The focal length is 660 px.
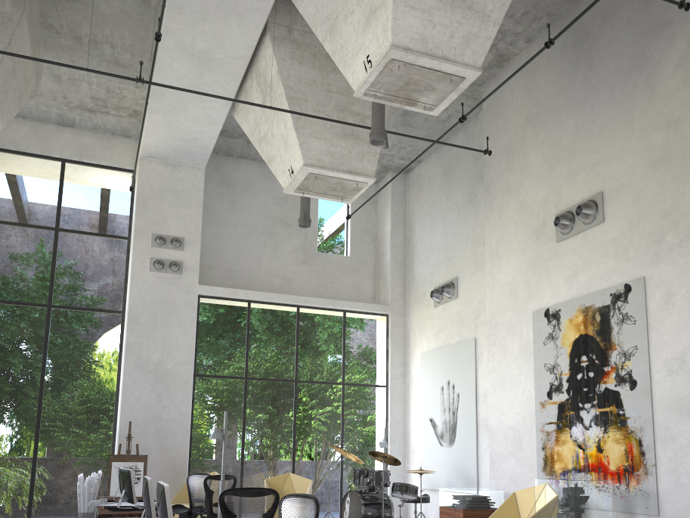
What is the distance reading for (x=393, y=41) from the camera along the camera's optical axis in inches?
302

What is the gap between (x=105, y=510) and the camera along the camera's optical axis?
8.75 m

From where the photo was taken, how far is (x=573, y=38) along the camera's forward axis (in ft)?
35.4

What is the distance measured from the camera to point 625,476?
27.1 feet

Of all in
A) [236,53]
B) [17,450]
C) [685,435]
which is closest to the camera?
[685,435]

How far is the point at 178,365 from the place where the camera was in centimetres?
1388

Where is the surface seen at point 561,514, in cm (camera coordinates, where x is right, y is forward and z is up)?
(735, 2146, -861)

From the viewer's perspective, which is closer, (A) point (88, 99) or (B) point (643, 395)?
(B) point (643, 395)

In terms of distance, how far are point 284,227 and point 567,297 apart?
8217 mm

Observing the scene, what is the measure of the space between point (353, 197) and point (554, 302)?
3716 millimetres

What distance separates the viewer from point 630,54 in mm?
9511

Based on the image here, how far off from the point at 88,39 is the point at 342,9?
19.0 ft

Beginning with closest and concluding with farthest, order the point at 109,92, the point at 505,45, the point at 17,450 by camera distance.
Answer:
the point at 505,45 < the point at 109,92 < the point at 17,450

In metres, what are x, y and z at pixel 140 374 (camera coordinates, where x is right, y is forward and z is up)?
(-4.20, 13.55, -2.38)

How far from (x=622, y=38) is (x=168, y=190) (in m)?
9.43

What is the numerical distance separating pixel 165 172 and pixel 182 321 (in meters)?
3.31

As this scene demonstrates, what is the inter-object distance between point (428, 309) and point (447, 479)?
3861 mm

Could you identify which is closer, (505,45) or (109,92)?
(505,45)

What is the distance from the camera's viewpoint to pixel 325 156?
34.3ft

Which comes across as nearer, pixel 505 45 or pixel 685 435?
pixel 685 435

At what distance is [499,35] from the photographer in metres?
11.8

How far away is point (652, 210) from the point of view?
8640mm

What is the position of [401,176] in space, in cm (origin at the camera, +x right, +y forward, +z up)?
(143, 1712, 205)
